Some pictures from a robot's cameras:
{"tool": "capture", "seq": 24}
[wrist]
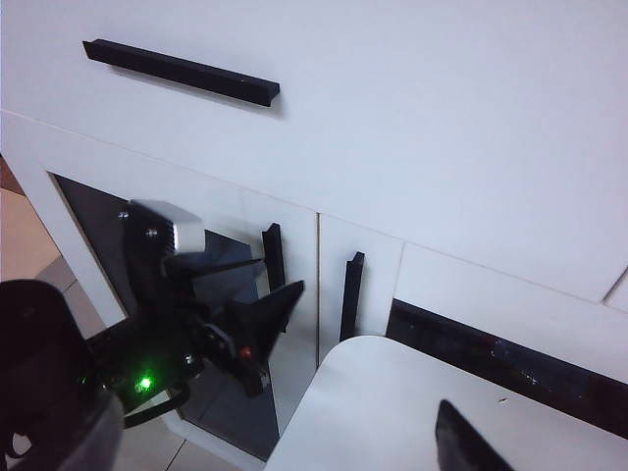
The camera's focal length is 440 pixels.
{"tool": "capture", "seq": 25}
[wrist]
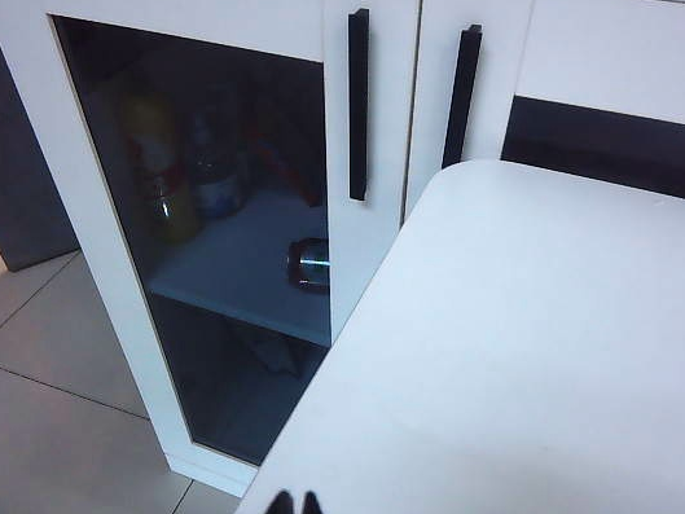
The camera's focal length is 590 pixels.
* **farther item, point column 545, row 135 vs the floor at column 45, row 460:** the floor at column 45, row 460
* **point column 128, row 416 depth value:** 115.4 cm
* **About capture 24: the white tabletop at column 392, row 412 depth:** 34.5 cm
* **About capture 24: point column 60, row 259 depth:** 143.4 cm
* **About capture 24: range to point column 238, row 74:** 28.1 cm
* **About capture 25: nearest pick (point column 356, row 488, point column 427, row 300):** point column 356, row 488
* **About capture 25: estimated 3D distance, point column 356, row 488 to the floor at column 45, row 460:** 105.1 cm
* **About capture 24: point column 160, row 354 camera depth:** 29.8 cm
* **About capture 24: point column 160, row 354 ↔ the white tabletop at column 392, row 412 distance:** 17.9 cm
